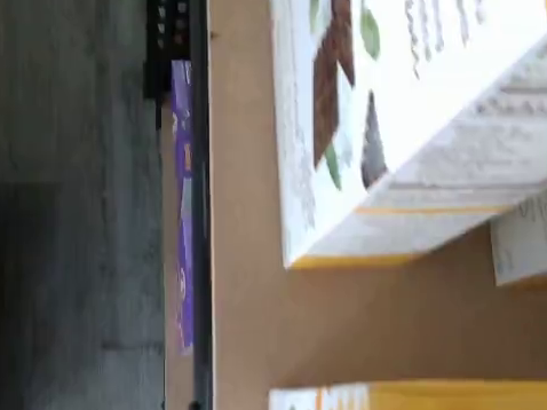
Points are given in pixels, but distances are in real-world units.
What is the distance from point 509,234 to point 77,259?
79.4 centimetres

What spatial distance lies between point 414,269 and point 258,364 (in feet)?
0.255

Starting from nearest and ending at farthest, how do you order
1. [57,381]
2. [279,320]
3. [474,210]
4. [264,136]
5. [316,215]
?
[474,210], [316,215], [279,320], [264,136], [57,381]

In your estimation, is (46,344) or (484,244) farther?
(46,344)

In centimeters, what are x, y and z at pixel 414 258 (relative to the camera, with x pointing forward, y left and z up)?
(27.2, -5.6, -2.1)

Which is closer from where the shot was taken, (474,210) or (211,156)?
(474,210)

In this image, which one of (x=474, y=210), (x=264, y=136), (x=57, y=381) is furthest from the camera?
(x=57, y=381)

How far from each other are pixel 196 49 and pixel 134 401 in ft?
2.279

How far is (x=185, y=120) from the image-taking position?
2.531 ft

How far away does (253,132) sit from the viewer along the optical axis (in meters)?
0.297

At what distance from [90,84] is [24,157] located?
0.149 meters

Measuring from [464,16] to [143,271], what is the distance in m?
0.908

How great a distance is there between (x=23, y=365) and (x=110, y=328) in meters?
0.121

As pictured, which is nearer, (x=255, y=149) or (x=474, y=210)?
(x=474, y=210)

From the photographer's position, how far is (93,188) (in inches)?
39.90

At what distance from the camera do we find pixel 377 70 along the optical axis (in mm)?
164

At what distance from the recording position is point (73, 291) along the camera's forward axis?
0.967m

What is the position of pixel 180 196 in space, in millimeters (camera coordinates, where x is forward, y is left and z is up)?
(853, 115, 10)

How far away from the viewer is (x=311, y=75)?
22.5cm

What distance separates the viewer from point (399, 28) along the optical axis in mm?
150

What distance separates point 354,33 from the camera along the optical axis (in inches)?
7.09

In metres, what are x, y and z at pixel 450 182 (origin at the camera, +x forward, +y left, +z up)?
(0.170, -0.044, 0.005)

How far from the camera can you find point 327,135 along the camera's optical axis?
20.7 centimetres
